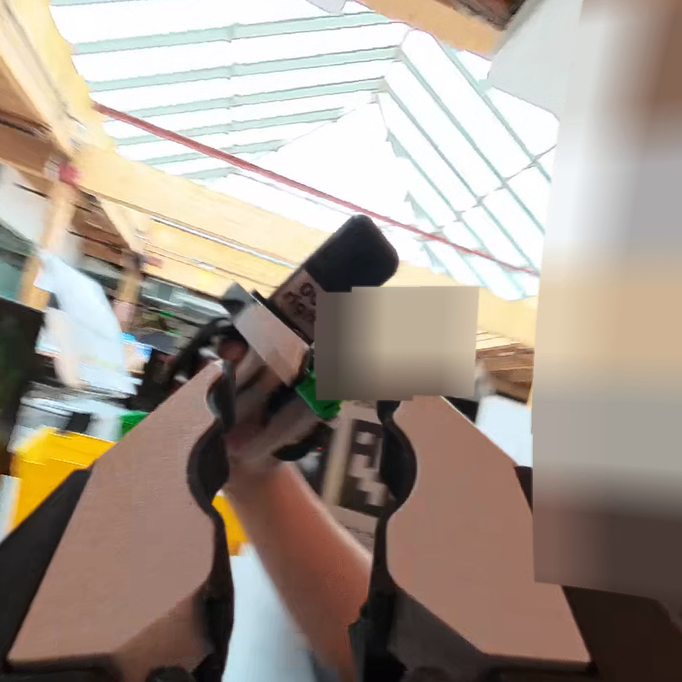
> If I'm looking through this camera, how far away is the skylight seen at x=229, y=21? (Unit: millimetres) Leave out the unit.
5269
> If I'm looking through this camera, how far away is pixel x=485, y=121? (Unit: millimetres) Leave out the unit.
5214
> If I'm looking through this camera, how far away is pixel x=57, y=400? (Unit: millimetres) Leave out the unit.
1523
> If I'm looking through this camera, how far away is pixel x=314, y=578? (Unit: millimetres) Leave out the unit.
346
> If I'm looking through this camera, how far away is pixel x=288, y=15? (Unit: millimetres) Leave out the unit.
5030
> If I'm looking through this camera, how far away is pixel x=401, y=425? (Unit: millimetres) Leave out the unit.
103
